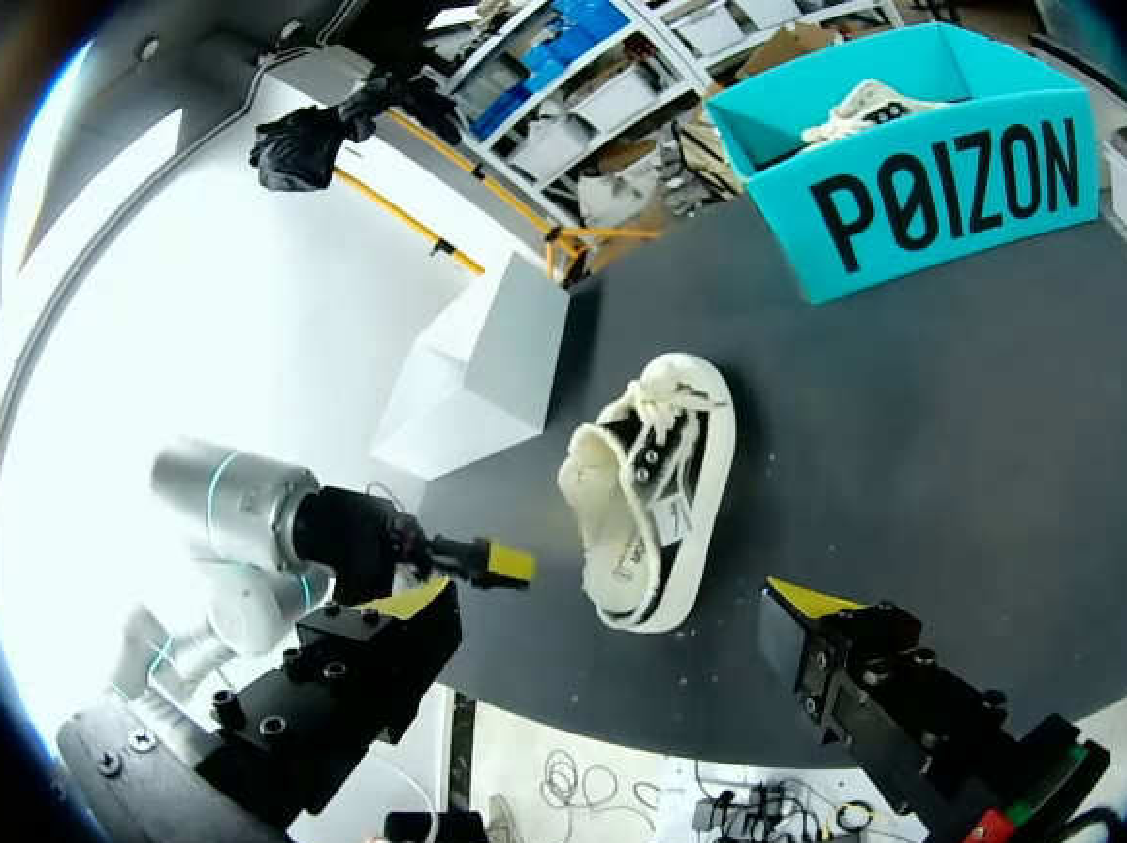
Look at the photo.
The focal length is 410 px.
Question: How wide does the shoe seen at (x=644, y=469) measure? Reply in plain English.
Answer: The real-world width of the shoe seen at (x=644, y=469) is close to 0.131 m.

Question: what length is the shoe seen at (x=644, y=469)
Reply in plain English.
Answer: The true length of the shoe seen at (x=644, y=469), not its pixel size, is 0.240 m.

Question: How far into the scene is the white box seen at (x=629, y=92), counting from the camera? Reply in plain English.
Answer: The white box seen at (x=629, y=92) is at a depth of 1.460 m.

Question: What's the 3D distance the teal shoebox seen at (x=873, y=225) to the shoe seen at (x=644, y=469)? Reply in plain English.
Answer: distance from the teal shoebox seen at (x=873, y=225) to the shoe seen at (x=644, y=469) is roughly 0.289 m

